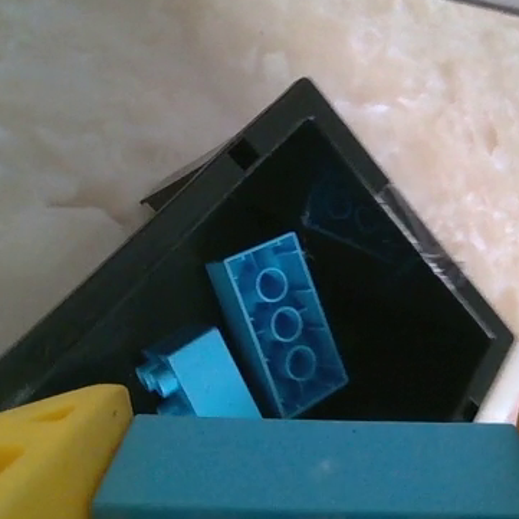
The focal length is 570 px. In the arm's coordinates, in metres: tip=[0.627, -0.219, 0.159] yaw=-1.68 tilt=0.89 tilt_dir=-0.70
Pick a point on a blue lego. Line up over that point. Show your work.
Blue lego: pixel (302, 465)
Going straight down, the gripper lands at: (326, 416)
Offset right in the picture ≈ -0.011 m
Offset up in the picture ≈ -0.005 m
Picture right, in the arm's axes = (cos(yaw), sin(yaw)) = (cos(-1.68), sin(-1.68)) = (-0.109, -0.994)
Picture up, in the arm's axes = (-sin(yaw), cos(yaw)) = (0.994, -0.109)
Move = offset right × picture right + offset up × picture up = -0.011 × (-0.109, -0.994) + (-0.005) × (0.994, -0.109) = (-0.004, 0.011) m
Target = tip + move = (0.627, -0.219) + (-0.004, 0.011) = (0.623, -0.208) m
Distance to move = √((-0.004)² + 0.011²) = 0.012 m
Lined up before moving (within 0.02 m)? 0.012 < 0.02, so yes
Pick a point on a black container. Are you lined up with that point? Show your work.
Black container: pixel (158, 256)
Going straight down, the gripper lands at: (326, 416)
Offset right in the picture ≈ -0.012 m
Offset up in the picture ≈ 0.033 m
Picture right, in the arm's axes = (cos(yaw), sin(yaw)) = (cos(-1.68), sin(-1.68)) = (-0.109, -0.994)
Picture up, in the arm's axes = (-sin(yaw), cos(yaw)) = (0.994, -0.109)
Move = offset right × picture right + offset up × picture up = -0.012 × (-0.109, -0.994) + 0.033 × (0.994, -0.109) = (0.034, 0.008) m
Target = tip + move = (0.627, -0.219) + (0.034, 0.008) = (0.661, -0.211) m
Distance to move = √(0.034² + 0.008²) = 0.035 m
Lined up (within 0.02 m)? 0.035 ≥ 0.02, so no
